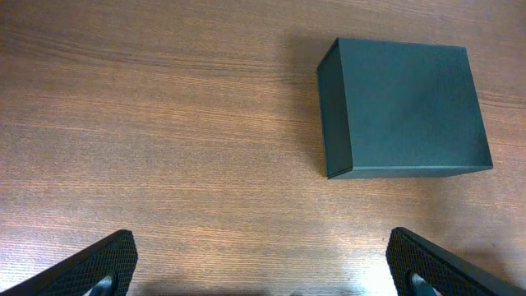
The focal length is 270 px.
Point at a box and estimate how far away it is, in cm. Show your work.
Position in the image: (403, 123)
Opposite edges: (320, 108), (478, 105)
Apparent size = sqrt((478 - 320)**2 + (108 - 105)**2) = 158 px
Actual size ~ 21.7 cm
Distance = focal length * actual size / apparent size = 270 * 21.7 / 158 = 37.1 cm
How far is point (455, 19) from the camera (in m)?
0.518
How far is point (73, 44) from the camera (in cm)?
38.2
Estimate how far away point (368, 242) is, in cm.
38.7
